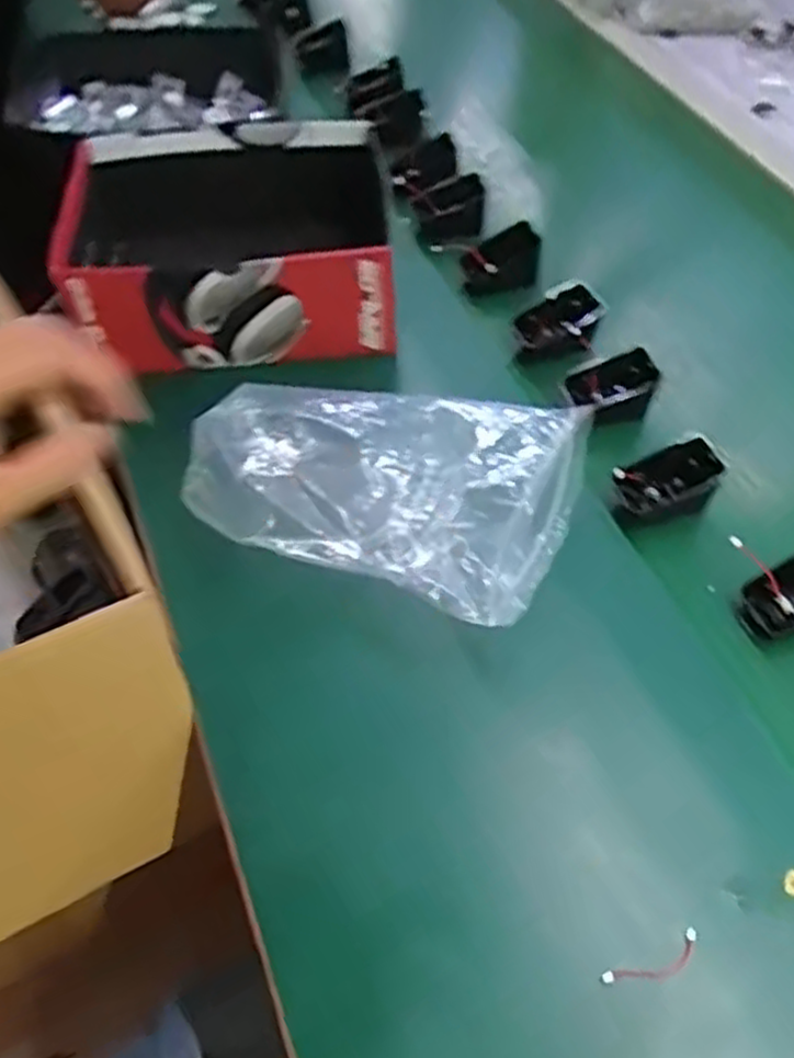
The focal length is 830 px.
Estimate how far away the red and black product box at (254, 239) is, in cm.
67.6
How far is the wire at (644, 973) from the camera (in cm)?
39.8
